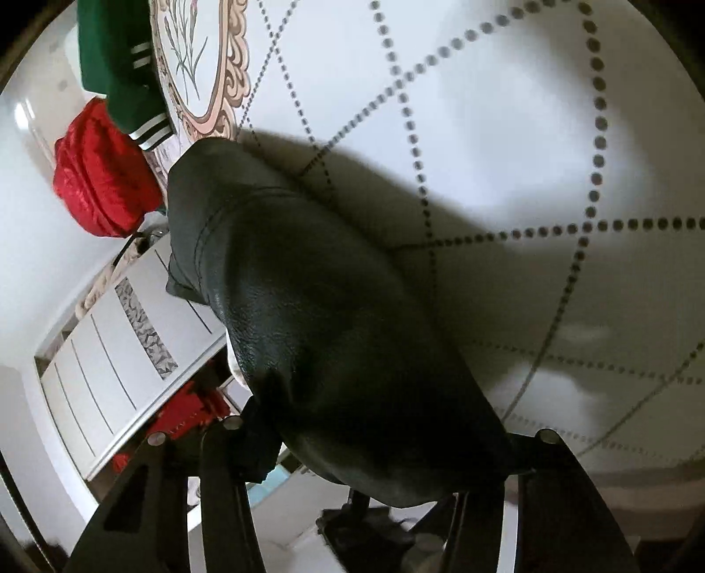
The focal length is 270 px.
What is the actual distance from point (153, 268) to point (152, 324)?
0.348 meters

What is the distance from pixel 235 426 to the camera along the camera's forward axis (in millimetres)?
81

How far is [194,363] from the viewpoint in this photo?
4.213 feet

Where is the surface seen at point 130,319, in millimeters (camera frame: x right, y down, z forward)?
(-1366, 115, 1300)

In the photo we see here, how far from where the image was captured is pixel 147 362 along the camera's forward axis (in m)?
1.283

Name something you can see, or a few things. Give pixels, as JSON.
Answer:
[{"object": "green garment", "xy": [115, 62]}]

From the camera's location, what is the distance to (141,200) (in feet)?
2.615

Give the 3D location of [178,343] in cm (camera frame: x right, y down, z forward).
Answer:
(-93.1, 23.3, 127.4)

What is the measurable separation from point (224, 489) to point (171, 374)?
1620 millimetres

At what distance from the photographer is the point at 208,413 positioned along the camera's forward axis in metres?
1.386

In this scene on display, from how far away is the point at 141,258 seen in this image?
53.47 inches

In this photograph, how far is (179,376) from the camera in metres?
1.284

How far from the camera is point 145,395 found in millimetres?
1246
